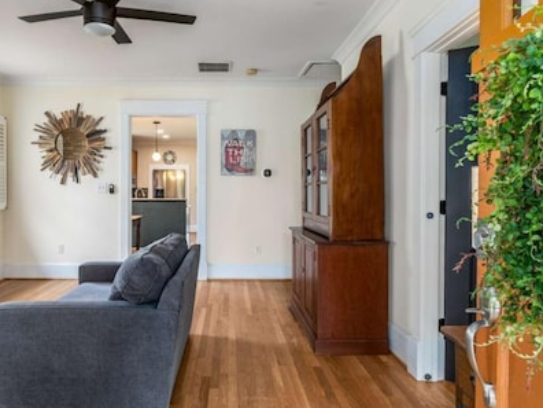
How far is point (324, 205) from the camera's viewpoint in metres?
3.47

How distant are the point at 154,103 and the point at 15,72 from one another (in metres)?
1.67

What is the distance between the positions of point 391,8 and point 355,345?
2.51 meters

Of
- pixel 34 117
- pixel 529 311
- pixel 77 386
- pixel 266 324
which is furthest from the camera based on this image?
pixel 34 117

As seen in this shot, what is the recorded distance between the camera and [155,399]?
2054 mm

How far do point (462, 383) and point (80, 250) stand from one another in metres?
4.85

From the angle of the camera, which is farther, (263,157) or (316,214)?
(263,157)

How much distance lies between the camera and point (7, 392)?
76.3 inches

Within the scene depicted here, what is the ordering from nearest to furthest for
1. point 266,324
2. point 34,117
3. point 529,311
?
point 529,311
point 266,324
point 34,117

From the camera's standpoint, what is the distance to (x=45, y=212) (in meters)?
5.05

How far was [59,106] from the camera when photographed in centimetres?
499

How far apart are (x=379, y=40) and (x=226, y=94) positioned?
2.54 meters

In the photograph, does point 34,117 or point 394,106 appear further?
point 34,117

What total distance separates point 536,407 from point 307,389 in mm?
1804

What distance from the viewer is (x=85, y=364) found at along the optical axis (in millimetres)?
1980

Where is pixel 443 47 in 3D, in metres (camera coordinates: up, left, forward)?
(0.96, -1.03, 2.60)

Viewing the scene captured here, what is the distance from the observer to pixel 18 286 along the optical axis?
4.66 meters

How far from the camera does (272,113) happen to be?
5364 mm

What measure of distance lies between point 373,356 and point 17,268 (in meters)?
4.47

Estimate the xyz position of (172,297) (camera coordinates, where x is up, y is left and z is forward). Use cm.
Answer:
(-47, 51, 204)

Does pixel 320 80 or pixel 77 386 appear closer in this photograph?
pixel 77 386

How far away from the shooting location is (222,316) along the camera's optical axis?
12.8ft

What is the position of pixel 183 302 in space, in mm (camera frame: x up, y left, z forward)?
(-546, 497, 2238)
